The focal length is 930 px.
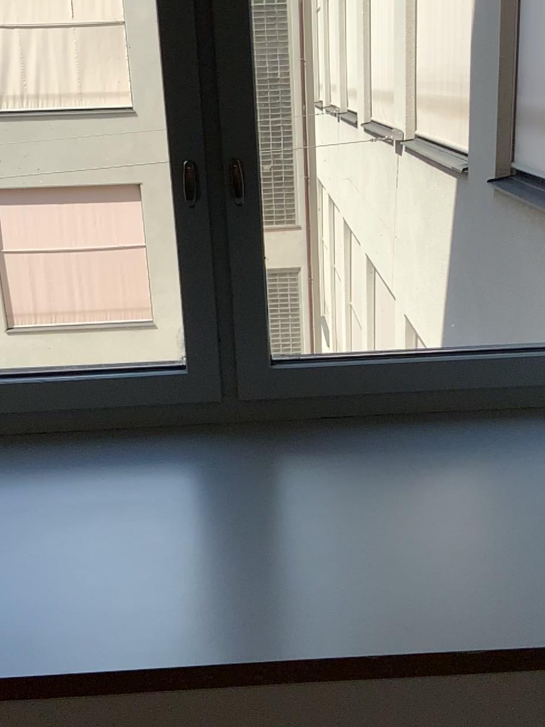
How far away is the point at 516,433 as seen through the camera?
163 cm

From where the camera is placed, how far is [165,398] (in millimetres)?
1738

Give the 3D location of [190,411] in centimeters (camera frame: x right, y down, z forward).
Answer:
(-15, 9, 172)

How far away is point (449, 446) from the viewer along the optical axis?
1.58 meters

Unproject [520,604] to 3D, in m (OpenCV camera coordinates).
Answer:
(0.29, 0.29, 1.10)

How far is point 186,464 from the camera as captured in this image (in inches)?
61.4

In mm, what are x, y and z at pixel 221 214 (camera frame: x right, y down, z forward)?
(-86, -256, 1607)

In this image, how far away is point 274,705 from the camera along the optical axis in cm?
105

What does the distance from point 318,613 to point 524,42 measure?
3.63 meters

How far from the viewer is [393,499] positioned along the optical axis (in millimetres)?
1388

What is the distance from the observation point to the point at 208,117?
1.56 metres

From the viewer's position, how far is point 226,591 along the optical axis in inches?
45.5

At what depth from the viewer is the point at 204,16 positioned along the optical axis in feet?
4.98

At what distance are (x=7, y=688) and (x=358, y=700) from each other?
1.27ft

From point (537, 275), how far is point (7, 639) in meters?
3.22

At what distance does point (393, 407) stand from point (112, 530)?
626mm
